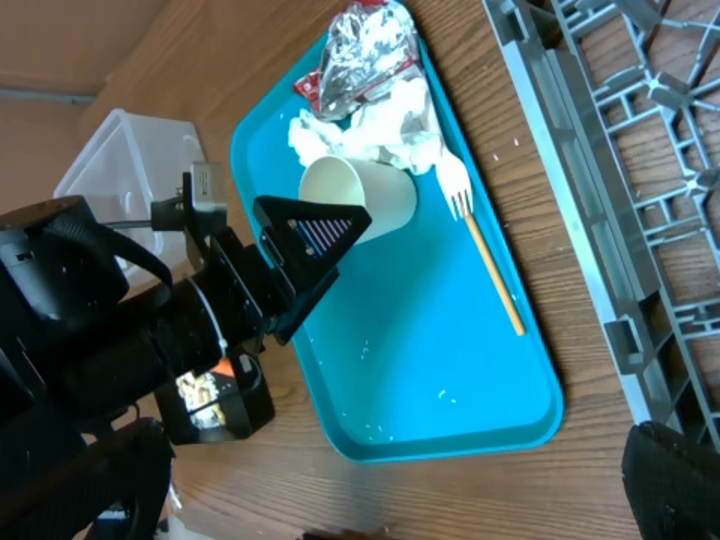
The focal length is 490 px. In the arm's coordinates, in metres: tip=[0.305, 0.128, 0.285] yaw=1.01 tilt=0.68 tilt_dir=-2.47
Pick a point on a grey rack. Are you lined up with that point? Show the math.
Grey rack: pixel (615, 219)
Where the gripper would land if it went straight down: (665, 248)
Gap right in the picture ≈ -0.020 m
Gap up in the picture ≈ 0.021 m
Picture right, in the arm's axes = (cos(yaw), sin(yaw)) = (cos(1.01), sin(1.01)) = (0.532, 0.847)
Picture up, in the arm's axes = (-sin(yaw), cos(yaw)) = (-0.847, 0.532)
Move = gap right × picture right + gap up × picture up = -0.020 × (0.532, 0.847) + 0.021 × (-0.847, 0.532) = (-0.028, -0.006) m
New position = tip + move = (0.305, 0.128) + (-0.028, -0.006) = (0.277, 0.122) m
Distance to move = √((-0.028)² + (-0.006)²) = 0.029 m
Lined up (within 0.02 m)? 0.029 ≥ 0.02, so no
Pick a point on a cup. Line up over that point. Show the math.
Cup: pixel (342, 180)
Where the gripper would land if it went straight down: (665, 248)
Gap right in the picture ≈ -0.233 m
Gap up in the picture ≈ 0.038 m
Picture right, in the arm's axes = (cos(yaw), sin(yaw)) = (cos(1.01), sin(1.01)) = (0.532, 0.847)
Picture up, in the arm's axes = (-sin(yaw), cos(yaw)) = (-0.847, 0.532)
Move = gap right × picture right + gap up × picture up = -0.233 × (0.532, 0.847) + 0.038 × (-0.847, 0.532) = (-0.156, -0.177) m
New position = tip + move = (0.305, 0.128) + (-0.156, -0.177) = (0.149, -0.049) m
Distance to move = √((-0.156)² + (-0.177)²) = 0.236 m
Lined up to begin with (within 0.02 m)? 0.236 ≥ 0.02, so no
